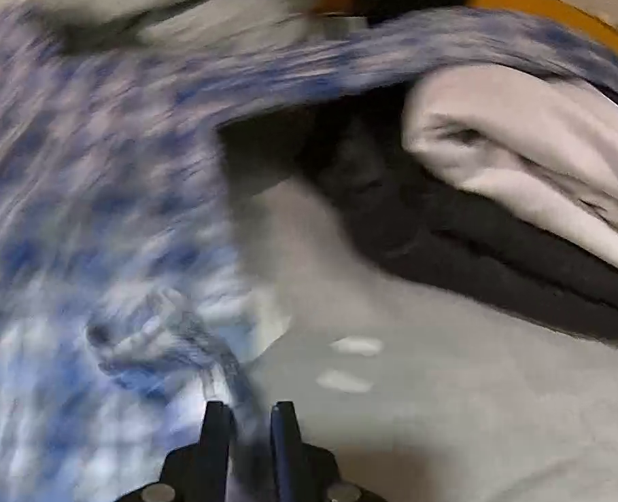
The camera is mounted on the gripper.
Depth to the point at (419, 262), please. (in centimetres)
21.6 centimetres
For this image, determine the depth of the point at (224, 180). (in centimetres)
25.2 centimetres
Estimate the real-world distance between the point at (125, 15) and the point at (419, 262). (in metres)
0.456 metres
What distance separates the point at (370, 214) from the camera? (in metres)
0.213 metres
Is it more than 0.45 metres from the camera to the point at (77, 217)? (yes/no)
No
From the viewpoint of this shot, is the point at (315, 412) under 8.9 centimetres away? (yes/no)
No
